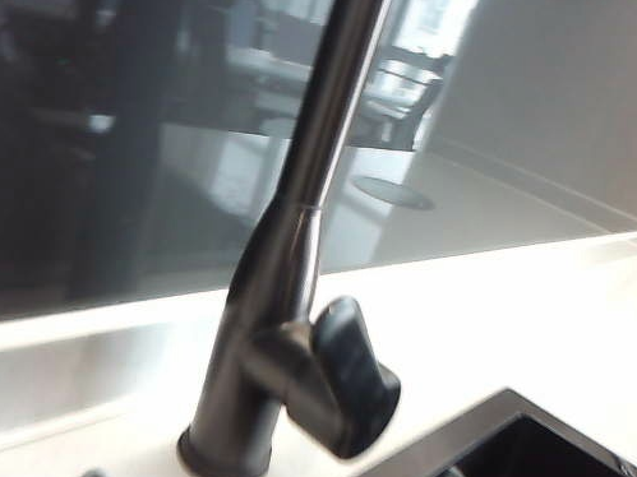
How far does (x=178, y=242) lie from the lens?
336 mm

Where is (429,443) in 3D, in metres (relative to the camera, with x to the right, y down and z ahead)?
(0.070, 0.129, 0.360)

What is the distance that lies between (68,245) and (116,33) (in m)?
0.103

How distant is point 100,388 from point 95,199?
99 mm

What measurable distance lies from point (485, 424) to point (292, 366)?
0.214m

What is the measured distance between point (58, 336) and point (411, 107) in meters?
0.295

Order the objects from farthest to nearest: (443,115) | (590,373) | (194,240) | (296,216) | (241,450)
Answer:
1. (590,373)
2. (443,115)
3. (194,240)
4. (241,450)
5. (296,216)

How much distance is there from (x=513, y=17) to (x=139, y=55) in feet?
1.123

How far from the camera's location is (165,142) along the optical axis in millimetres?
303

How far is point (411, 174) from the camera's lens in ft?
1.590

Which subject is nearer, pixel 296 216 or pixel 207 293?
pixel 296 216

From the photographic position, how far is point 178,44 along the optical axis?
28.6cm

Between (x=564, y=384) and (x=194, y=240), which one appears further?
(x=564, y=384)

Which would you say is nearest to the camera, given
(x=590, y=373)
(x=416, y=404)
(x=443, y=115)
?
(x=416, y=404)

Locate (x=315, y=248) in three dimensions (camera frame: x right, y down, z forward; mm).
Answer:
(-1, 4, 269)

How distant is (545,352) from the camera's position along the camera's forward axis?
22.54 inches

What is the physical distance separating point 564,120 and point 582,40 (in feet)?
0.288

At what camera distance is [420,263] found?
21.52 inches

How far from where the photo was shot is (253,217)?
371mm

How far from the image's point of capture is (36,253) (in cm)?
27.9

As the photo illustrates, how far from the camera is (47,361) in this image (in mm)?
280

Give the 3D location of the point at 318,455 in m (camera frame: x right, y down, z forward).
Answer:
(0.000, 0.124, 0.326)
